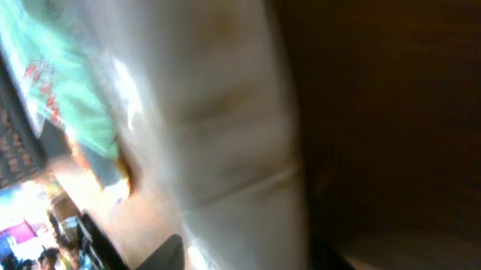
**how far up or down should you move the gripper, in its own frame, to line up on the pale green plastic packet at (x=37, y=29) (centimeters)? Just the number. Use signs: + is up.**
7.0

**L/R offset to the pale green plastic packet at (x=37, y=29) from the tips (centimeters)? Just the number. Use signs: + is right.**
-10.8

